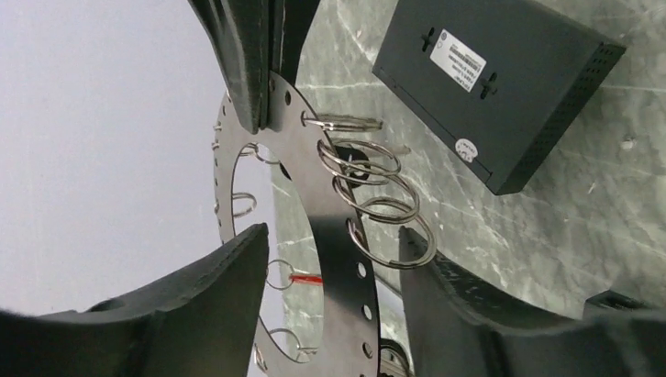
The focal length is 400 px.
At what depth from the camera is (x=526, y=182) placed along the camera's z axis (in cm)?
24.6

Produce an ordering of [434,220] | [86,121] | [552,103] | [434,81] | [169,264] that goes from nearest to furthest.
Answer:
[552,103]
[434,81]
[434,220]
[86,121]
[169,264]

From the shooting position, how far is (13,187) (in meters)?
0.456

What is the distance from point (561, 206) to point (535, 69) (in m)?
0.082

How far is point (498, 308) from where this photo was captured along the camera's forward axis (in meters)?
0.074

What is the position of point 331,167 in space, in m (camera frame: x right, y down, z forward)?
(0.000, -0.006, 0.112)

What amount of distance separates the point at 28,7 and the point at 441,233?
530 mm

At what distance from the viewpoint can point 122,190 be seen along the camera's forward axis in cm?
51.1

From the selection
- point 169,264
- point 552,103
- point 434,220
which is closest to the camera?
point 552,103

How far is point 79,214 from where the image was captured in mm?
487

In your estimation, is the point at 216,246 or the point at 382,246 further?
the point at 216,246

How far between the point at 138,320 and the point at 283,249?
53.0 cm

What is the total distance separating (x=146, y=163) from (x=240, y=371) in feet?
1.553

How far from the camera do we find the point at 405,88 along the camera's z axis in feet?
0.993

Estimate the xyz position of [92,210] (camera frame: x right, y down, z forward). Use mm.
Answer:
(-294, 27, 493)

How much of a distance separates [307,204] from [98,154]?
1.545 ft

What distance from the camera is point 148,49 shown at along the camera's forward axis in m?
0.534

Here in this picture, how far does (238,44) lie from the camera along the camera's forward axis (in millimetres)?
126

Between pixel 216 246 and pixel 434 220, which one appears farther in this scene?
pixel 216 246

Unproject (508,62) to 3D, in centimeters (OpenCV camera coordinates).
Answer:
(10.2, -7.3, 22.5)

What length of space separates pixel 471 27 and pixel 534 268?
6.22 inches

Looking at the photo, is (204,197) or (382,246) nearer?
(382,246)

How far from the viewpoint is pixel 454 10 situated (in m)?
0.255
